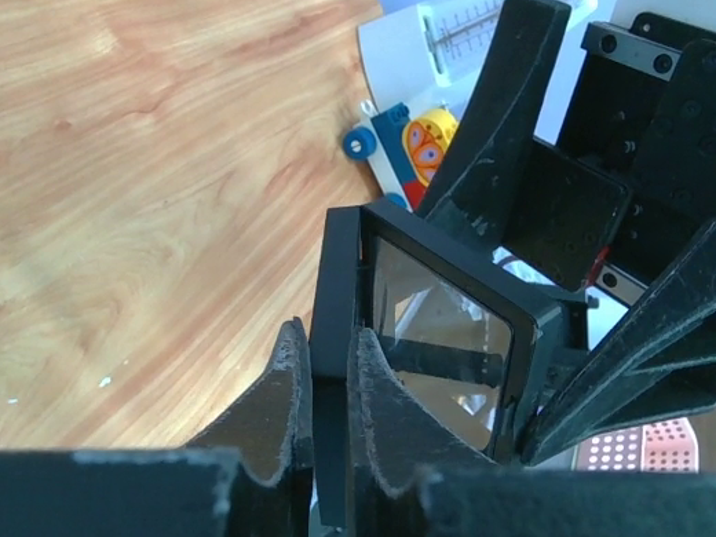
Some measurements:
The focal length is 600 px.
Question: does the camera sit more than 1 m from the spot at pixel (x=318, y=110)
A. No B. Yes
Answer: A.

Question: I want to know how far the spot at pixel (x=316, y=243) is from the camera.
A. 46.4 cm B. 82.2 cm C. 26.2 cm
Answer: A.

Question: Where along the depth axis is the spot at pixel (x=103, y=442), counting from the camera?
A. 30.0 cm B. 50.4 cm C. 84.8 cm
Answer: A.

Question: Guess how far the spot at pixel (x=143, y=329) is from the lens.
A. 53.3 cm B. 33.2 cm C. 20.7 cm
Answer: B.

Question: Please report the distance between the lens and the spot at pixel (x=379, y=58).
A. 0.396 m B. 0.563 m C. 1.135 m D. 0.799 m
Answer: B.

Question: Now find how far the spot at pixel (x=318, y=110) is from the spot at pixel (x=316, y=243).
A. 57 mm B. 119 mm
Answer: B.

